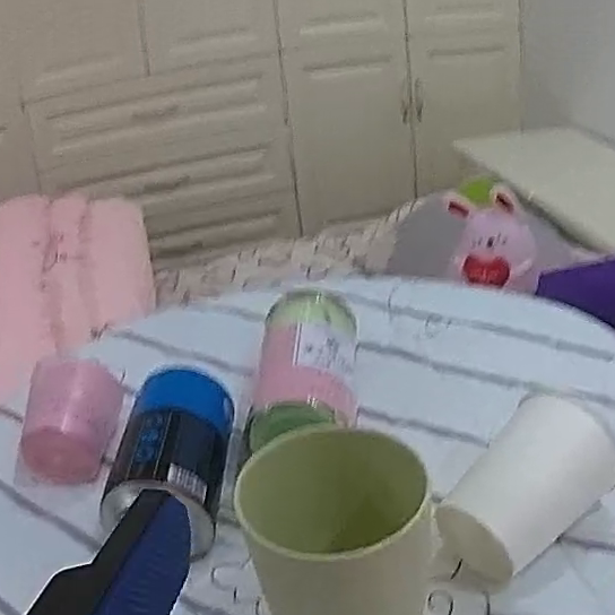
**Question:** Roughly how long would you say the white paper cup seen at <554, 457> is?
**Answer:** about 10 centimetres

**Question:** Determine whether the white paper cup seen at <554, 457> is narrower than 10 centimetres.
**Answer:** yes

**Question:** Please determine how far apart the green cup seen at <335, 508> and the white paper cup seen at <554, 457> are.
**Answer:** about 11 centimetres

